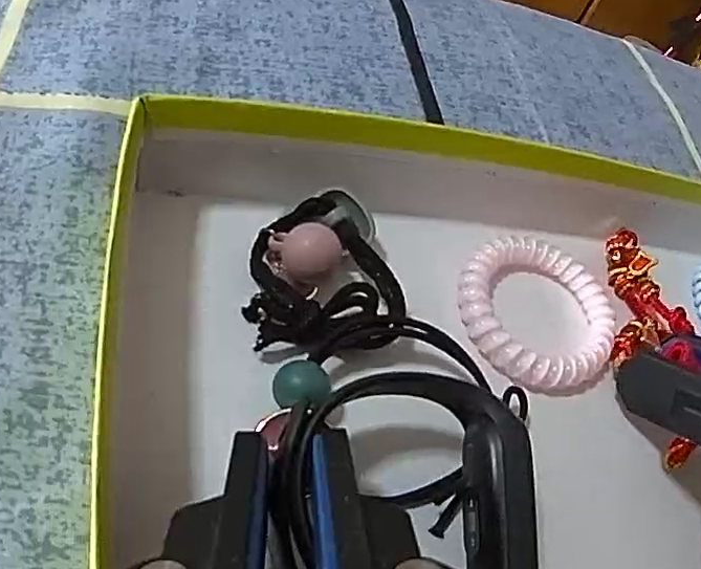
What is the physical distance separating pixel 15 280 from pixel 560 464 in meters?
0.149

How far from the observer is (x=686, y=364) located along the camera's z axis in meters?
0.170

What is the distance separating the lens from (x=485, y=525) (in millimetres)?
125

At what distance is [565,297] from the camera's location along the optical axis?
7.82 inches

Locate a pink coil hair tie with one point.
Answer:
[538, 313]

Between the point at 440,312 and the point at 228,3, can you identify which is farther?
the point at 228,3

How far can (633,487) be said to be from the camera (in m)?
0.166

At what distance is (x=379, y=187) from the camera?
186 millimetres

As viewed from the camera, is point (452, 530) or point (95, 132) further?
point (95, 132)

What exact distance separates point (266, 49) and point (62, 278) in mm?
121

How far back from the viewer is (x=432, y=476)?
0.491 ft

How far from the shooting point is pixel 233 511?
0.290ft

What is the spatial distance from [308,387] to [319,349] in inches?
0.54

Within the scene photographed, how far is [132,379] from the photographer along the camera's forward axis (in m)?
0.138

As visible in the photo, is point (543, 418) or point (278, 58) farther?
point (278, 58)

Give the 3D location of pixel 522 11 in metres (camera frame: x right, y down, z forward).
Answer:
(0.093, -0.143, 0.310)

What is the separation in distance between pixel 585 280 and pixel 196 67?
0.483 feet

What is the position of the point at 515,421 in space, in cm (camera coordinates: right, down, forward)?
(3.6, 2.9, 13.4)

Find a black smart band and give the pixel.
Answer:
(496, 486)
